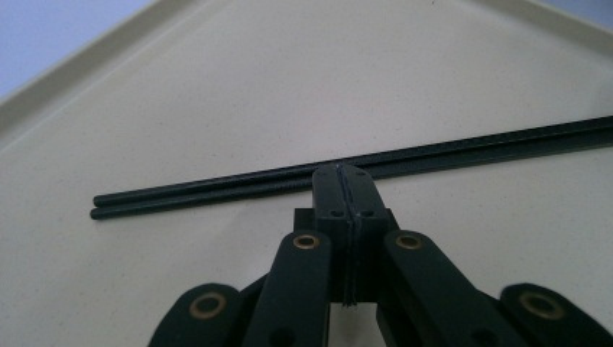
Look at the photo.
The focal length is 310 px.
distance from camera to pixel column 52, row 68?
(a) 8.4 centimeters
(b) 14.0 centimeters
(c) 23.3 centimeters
b
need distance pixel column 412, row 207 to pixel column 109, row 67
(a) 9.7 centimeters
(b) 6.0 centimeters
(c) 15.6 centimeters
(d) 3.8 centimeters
c
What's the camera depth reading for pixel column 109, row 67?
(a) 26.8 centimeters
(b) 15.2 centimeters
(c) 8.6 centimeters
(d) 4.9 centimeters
b
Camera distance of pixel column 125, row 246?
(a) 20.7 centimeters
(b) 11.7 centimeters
b
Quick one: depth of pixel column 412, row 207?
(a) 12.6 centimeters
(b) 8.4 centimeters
a
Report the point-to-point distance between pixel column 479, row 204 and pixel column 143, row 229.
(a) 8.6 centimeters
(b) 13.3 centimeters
b
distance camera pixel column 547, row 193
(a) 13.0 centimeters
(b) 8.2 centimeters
a
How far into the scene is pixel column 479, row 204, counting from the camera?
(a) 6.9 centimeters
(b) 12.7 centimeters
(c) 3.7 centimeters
b
